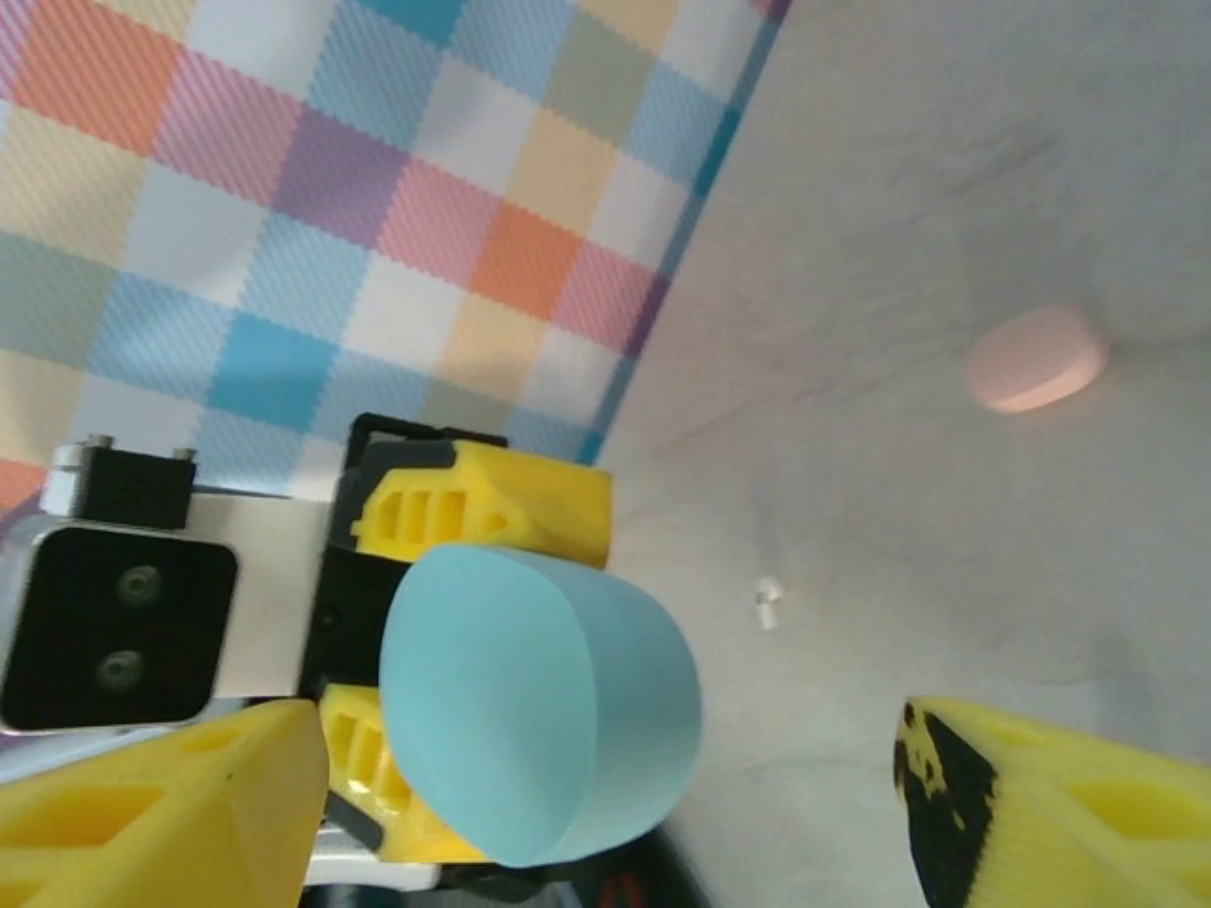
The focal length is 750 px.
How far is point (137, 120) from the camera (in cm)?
54.7
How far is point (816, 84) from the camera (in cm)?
58.4
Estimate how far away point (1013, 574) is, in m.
0.346
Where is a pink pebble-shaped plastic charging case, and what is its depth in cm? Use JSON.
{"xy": [1045, 354], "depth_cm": 33.6}
